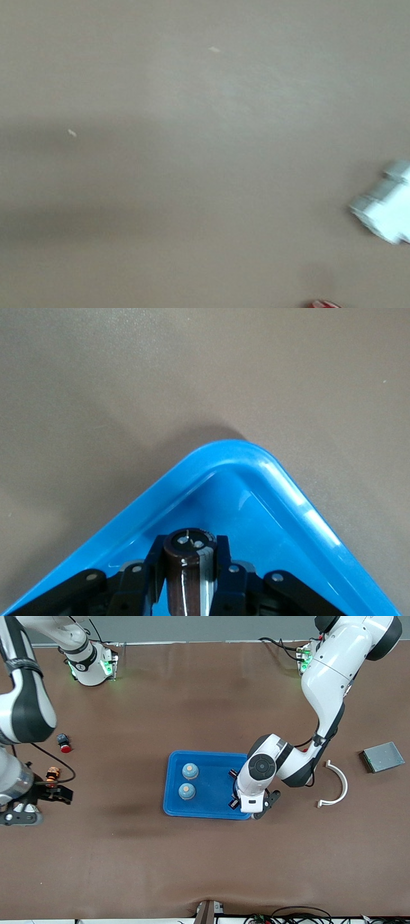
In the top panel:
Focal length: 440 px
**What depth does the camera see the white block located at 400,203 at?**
44.6 centimeters.

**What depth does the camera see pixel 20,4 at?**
42.0 centimeters.

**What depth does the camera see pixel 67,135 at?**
43.7 centimeters.

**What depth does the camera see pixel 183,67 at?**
44.4 centimeters.

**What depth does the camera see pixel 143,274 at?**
45.9 centimeters.

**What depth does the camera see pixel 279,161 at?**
46.4 centimeters.

